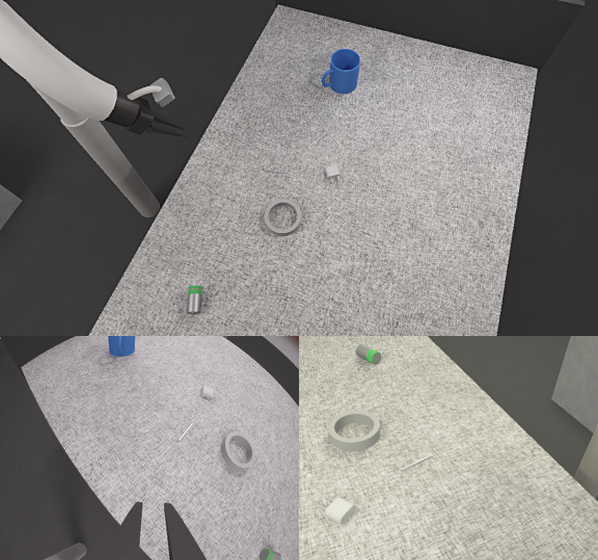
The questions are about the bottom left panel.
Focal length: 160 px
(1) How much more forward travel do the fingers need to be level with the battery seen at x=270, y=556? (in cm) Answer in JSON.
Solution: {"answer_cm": 7.6}
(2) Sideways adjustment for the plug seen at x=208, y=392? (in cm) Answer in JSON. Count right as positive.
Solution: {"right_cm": 16.0}
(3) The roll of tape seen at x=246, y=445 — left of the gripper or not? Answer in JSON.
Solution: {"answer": false}
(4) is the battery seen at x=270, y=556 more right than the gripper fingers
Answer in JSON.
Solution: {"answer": true}
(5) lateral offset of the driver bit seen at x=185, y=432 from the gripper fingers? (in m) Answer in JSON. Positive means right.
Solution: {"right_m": 0.081}
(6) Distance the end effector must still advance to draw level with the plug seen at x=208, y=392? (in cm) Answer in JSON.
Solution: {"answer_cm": 33.5}
